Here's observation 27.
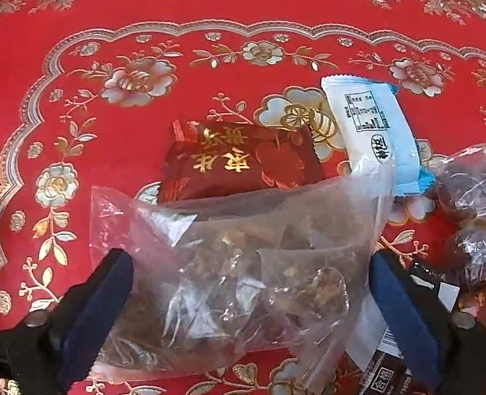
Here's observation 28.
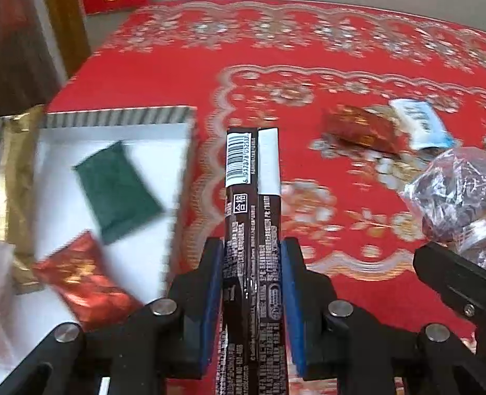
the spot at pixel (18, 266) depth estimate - 187 millimeters.
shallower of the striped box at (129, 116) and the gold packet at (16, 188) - The gold packet.
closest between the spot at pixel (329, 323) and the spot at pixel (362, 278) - The spot at pixel (329, 323).
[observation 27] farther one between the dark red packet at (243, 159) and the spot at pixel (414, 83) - The spot at pixel (414, 83).
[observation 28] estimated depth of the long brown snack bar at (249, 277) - 114 millimeters.
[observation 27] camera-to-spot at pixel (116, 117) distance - 171 millimeters.
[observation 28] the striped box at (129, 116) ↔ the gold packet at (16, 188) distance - 118 millimeters.
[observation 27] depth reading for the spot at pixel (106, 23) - 214 millimeters.
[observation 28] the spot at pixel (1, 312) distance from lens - 164 millimeters.
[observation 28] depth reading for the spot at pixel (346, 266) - 212 millimeters.
